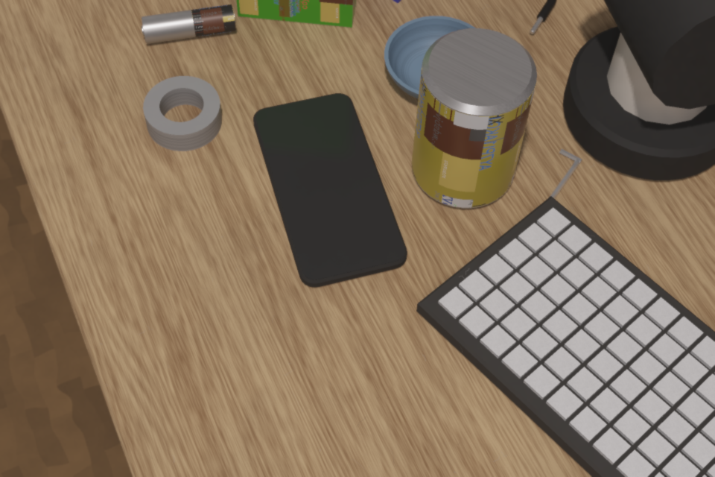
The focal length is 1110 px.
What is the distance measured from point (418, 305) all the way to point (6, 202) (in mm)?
1334

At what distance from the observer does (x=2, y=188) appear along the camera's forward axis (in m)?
1.906

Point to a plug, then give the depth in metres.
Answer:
[543,14], 0.873 metres

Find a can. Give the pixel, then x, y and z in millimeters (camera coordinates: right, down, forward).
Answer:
(471,116), at (71, -76, 691)

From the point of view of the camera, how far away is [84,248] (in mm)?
754

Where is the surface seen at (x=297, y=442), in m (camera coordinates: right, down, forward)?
(-0.037, 0.126, 0.681)

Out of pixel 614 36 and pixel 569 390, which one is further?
pixel 614 36

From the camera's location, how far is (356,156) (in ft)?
2.598

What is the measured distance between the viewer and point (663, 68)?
2.281ft

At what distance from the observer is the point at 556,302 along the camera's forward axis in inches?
28.35

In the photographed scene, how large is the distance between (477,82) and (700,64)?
0.142 metres

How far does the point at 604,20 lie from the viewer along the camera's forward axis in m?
0.882

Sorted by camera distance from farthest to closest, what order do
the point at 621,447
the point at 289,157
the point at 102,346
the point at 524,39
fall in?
the point at 524,39 → the point at 289,157 → the point at 102,346 → the point at 621,447

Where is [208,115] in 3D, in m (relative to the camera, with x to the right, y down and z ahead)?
(-0.107, -0.089, 0.795)

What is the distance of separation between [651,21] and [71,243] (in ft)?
1.344

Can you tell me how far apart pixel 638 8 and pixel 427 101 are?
0.481 feet

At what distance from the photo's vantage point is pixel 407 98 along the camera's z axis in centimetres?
83.3

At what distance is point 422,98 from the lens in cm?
71.6

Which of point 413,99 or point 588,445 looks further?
point 413,99
